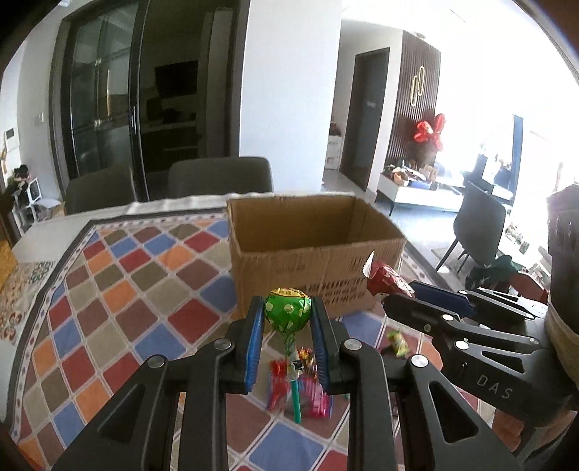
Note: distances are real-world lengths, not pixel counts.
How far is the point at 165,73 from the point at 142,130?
3.098ft

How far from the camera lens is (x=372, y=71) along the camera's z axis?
2253 millimetres

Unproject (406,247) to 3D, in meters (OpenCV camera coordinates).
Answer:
(0.315, 0.004, 0.529)

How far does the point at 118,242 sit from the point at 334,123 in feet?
12.590

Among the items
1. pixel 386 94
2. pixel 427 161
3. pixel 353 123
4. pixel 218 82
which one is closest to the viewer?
pixel 218 82

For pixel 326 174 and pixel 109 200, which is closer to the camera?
pixel 109 200

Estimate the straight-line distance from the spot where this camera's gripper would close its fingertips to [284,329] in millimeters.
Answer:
25

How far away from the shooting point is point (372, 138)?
2.678 metres

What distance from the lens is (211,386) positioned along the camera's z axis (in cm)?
5.7

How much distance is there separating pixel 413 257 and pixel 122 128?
329.3cm

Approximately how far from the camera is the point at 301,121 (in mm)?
1279

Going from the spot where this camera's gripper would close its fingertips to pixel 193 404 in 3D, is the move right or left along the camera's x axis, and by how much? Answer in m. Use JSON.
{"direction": "left", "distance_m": 0.027}

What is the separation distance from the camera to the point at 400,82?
1.735m

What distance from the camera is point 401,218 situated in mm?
2316

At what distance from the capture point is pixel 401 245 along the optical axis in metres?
0.276

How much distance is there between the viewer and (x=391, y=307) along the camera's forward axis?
0.130 meters

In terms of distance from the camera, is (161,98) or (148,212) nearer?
(148,212)

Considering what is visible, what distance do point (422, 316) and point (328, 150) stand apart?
146.51 inches

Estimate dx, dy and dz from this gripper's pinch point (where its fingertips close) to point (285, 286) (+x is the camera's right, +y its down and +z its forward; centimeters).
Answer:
(-0.2, 1.3, 13.0)

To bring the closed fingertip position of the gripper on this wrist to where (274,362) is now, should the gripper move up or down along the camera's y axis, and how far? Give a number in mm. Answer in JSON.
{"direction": "down", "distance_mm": 120}

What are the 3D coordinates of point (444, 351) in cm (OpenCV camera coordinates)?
(7.9, 5.2, 8.1)

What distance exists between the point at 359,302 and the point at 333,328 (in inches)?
10.20

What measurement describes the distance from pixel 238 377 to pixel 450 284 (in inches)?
77.52

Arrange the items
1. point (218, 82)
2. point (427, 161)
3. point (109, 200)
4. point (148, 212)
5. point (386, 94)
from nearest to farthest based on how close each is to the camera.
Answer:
point (148, 212) < point (109, 200) < point (218, 82) < point (386, 94) < point (427, 161)

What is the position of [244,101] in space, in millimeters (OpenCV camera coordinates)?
(-255, -874, 1120)

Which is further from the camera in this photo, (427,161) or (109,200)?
(427,161)

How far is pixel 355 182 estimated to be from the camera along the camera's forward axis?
3.201 meters
